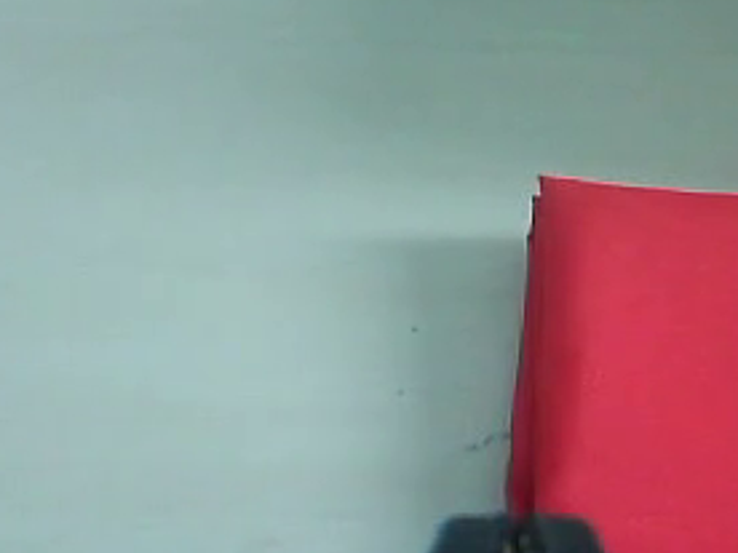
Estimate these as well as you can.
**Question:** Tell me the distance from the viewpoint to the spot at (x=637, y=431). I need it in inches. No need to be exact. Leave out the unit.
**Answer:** 13

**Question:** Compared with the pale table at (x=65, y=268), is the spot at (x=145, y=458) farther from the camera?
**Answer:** No

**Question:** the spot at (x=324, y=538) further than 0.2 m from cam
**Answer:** Yes

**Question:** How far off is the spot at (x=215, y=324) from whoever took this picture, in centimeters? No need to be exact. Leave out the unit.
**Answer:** 42

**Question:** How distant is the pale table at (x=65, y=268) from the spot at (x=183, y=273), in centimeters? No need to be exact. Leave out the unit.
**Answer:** 4

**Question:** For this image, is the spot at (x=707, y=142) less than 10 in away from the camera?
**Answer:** No

